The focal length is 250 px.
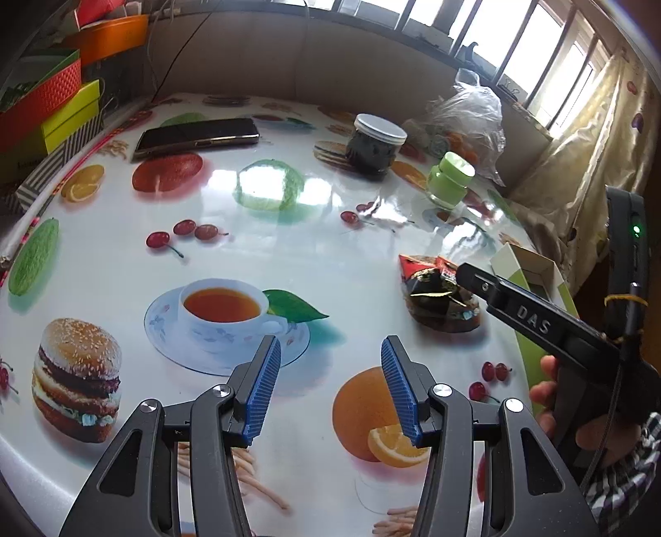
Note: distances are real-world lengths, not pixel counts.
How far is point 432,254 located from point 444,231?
2.16 inches

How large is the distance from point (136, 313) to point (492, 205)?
52.5cm

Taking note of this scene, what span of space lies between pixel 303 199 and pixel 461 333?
0.192 metres

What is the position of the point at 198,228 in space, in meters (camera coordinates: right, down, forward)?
(-0.106, -0.040, 0.185)

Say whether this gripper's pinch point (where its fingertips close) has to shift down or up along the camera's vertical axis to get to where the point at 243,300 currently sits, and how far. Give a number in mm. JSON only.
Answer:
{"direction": "up", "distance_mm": 20}

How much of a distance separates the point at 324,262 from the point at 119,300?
0.527ft

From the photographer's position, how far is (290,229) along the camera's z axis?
21.1 centimetres

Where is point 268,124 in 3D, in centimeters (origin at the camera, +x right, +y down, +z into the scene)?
(-8.9, -22.8, 32.4)

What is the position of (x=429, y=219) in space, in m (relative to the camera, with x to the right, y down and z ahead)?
(0.121, -0.069, 0.282)

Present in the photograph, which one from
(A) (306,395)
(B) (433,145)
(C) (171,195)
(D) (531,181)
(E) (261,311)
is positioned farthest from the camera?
(D) (531,181)

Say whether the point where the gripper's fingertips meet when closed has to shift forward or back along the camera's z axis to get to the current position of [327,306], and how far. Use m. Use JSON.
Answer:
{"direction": "forward", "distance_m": 0.047}

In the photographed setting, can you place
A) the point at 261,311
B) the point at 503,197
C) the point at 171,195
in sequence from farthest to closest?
the point at 503,197 > the point at 171,195 > the point at 261,311

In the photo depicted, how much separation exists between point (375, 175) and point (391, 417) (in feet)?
0.903

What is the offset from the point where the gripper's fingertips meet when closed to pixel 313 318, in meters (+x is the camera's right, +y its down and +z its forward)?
(-0.010, -0.007, 0.039)

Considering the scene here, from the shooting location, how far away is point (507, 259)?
0.787 feet

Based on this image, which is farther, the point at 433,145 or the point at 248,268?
the point at 433,145

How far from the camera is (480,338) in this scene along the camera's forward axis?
0.200 metres

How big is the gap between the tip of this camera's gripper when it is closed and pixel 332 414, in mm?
47

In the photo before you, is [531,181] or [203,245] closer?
[203,245]

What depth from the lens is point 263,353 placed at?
0.102m

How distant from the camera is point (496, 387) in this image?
0.571 feet

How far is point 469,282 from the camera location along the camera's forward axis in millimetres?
174

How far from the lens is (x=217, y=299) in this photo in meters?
0.158

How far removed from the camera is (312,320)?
0.169m

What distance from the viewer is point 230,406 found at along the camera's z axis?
0.073 metres

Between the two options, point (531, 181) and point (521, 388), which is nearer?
point (521, 388)

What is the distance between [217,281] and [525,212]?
76.5cm
